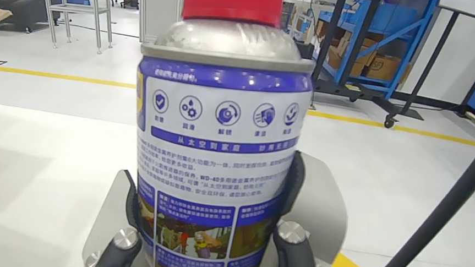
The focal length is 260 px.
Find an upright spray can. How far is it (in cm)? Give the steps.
Pixel: (220, 167)
Opposite edges: (137, 129), (301, 129)
Span in the image = 301 - 137 = 164 px
True span ≈ 5.4 cm
Distance = focal length * true span / span in the image = 260 * 5.4 / 164 = 8.6 cm
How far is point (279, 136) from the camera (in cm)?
8.0
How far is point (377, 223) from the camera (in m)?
1.199
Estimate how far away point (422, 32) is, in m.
2.179
